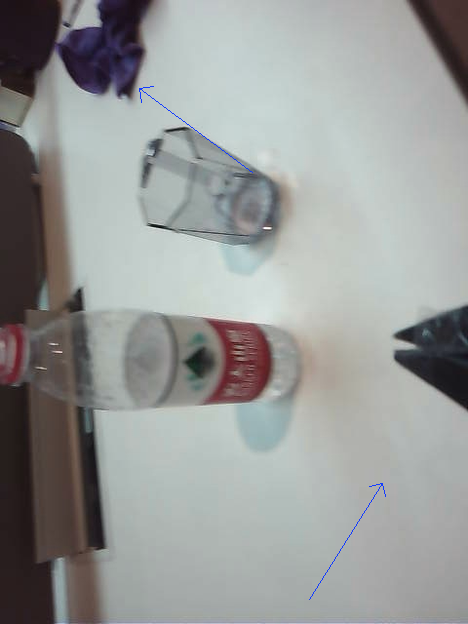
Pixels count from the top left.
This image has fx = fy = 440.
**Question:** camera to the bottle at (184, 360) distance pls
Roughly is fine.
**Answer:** 276 mm

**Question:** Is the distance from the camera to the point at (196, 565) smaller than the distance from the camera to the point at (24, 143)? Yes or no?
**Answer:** Yes

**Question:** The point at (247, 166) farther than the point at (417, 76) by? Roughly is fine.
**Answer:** 60 mm

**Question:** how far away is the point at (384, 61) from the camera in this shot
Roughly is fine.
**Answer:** 325 mm

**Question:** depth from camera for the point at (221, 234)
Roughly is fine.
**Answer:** 373 mm

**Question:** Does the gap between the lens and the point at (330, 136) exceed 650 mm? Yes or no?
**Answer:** No

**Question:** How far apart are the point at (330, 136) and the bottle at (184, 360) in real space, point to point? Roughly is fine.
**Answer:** 215 mm

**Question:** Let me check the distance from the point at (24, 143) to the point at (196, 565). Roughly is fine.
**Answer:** 852 mm

